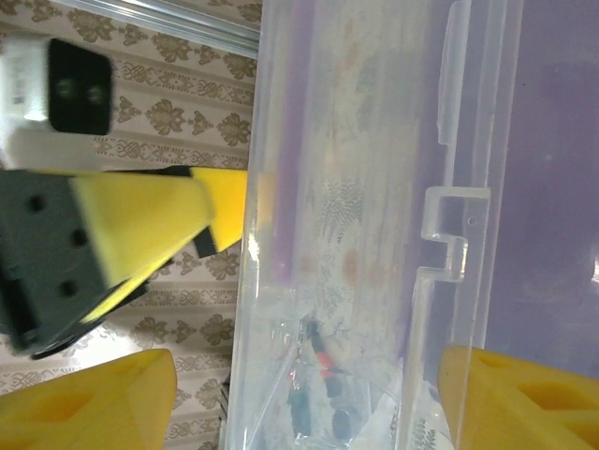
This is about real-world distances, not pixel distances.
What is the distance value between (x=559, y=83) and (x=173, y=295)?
2.287 ft

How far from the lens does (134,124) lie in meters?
0.673

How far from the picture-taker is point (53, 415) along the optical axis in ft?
0.233

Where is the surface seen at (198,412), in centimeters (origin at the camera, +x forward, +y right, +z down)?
(77.1, -22.0, 39.8)

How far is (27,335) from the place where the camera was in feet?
0.406

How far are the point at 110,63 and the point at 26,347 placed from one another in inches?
5.73

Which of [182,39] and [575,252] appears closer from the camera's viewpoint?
[575,252]

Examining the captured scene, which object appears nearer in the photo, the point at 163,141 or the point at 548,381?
the point at 548,381

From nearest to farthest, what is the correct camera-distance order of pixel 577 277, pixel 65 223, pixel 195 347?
pixel 65 223 < pixel 577 277 < pixel 195 347

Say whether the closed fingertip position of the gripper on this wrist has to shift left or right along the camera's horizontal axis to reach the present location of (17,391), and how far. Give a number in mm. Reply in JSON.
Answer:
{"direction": "left", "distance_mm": 55}

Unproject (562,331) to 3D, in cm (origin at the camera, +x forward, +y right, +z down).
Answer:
(20.6, 14.8, 6.1)

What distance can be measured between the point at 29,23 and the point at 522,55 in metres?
0.718

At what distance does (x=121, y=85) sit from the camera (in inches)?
25.86

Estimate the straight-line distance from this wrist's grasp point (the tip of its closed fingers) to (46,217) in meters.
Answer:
0.088

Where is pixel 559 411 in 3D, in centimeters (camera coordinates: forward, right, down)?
(6.1, 4.3, 3.1)

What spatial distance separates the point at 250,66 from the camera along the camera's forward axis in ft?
2.507

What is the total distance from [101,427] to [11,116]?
0.167 metres

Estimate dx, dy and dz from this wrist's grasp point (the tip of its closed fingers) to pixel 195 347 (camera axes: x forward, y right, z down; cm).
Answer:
(66.4, -22.4, 21.9)

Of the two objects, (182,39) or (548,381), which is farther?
(182,39)

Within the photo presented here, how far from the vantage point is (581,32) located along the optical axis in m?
0.206

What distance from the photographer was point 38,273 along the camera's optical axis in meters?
0.112

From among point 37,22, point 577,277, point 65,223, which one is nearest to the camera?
point 65,223

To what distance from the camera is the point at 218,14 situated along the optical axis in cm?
68.1

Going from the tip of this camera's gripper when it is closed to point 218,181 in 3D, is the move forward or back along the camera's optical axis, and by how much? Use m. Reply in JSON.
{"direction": "forward", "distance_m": 0.128}

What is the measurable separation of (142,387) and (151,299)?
69.5 centimetres

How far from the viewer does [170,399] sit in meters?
0.091
